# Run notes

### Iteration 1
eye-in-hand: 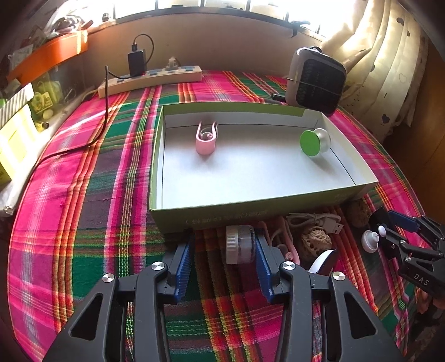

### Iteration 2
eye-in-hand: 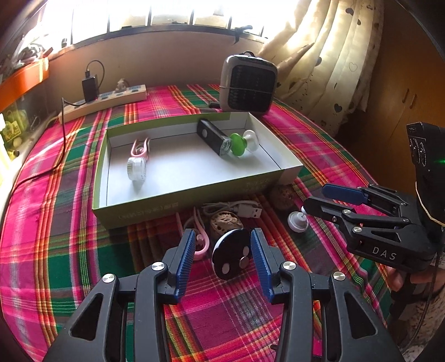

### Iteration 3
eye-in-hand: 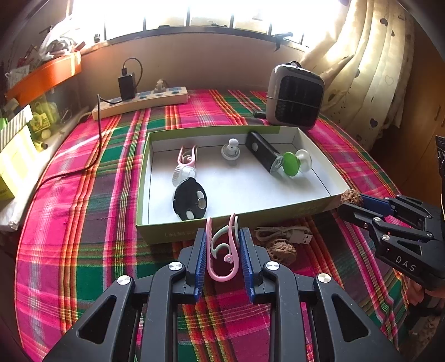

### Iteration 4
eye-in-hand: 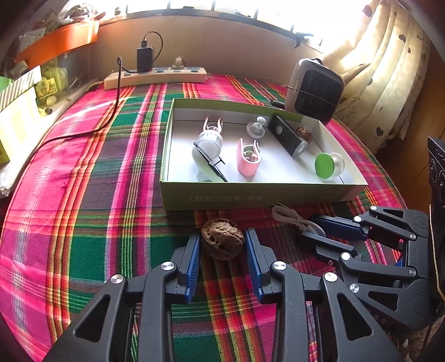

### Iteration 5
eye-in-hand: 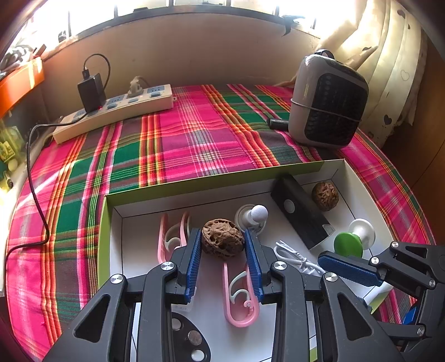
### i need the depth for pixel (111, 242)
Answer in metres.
approximately 0.104 metres

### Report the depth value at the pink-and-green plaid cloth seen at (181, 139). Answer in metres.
approximately 0.208 metres

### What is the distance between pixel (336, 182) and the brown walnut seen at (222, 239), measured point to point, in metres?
approximately 0.159 metres

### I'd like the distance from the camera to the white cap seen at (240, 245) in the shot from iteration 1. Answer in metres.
approximately 0.102 metres

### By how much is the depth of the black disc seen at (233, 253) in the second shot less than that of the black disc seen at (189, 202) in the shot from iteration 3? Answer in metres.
0.026 metres

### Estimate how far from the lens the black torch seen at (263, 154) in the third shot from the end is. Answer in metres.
approximately 0.227 metres

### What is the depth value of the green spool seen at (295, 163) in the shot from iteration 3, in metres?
approximately 0.209 metres

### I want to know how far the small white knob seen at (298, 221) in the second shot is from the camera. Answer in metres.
approximately 0.168 metres

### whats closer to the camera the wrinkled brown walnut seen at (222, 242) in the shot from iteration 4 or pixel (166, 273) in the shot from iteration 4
pixel (166, 273) in the shot from iteration 4

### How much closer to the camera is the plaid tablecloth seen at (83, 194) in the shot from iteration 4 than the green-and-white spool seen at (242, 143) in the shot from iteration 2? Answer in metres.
0.100 metres

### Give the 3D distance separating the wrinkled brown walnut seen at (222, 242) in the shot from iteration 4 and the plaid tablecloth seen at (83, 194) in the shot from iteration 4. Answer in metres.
approximately 0.140 metres

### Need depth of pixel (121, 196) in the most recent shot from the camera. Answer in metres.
approximately 0.114 metres

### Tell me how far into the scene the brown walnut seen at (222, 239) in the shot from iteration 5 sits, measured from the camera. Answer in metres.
approximately 0.104 metres

